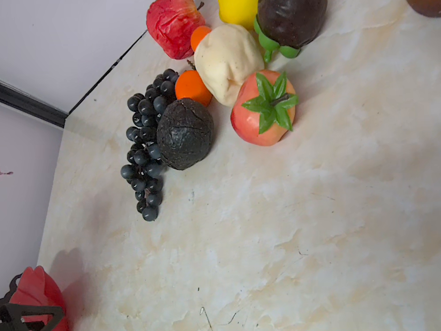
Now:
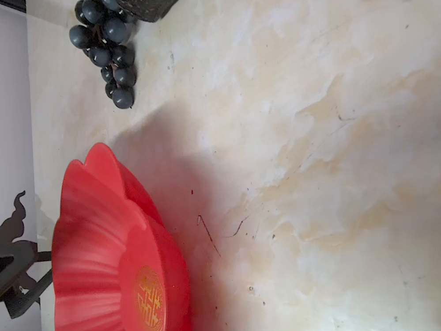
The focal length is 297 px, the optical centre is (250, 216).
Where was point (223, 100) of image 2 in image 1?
[227, 229]
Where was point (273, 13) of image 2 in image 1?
[263, 185]
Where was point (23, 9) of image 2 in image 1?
[62, 125]
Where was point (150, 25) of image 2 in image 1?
[179, 171]
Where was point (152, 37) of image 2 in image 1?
[179, 177]
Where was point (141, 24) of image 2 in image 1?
[172, 168]
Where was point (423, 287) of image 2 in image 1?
out of view
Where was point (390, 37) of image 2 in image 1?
[325, 215]
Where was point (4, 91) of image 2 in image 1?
[28, 185]
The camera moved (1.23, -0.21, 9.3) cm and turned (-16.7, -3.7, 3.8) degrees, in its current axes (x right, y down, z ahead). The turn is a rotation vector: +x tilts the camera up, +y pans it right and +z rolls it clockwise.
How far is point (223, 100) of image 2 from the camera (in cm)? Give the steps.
In image 1: (227, 229)
Lens distortion: small, but non-square pixels can throw off triangulation
Depth ≈ 19.7 cm
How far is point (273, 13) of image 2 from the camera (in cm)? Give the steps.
In image 1: (263, 185)
Lens distortion: small, but non-square pixels can throw off triangulation
Depth ≈ 16.5 cm
